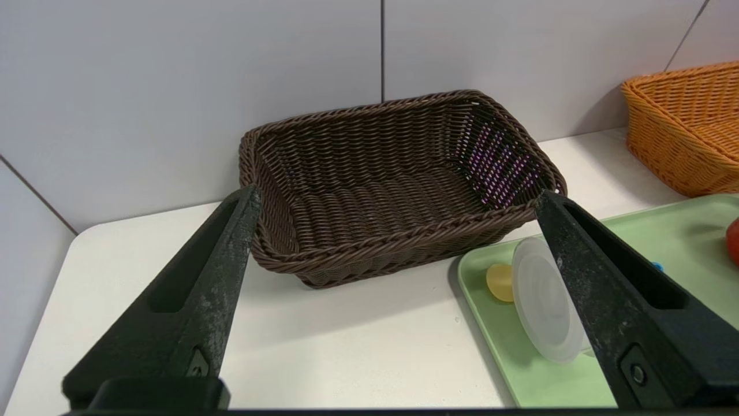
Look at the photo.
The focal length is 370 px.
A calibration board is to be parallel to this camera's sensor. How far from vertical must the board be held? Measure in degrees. 46°
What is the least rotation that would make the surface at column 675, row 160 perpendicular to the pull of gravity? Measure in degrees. 70°
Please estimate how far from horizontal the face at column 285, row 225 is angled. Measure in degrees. 73°
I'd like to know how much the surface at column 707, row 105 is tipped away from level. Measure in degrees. 73°
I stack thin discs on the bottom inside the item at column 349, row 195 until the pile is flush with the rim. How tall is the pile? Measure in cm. 9.4 centimeters
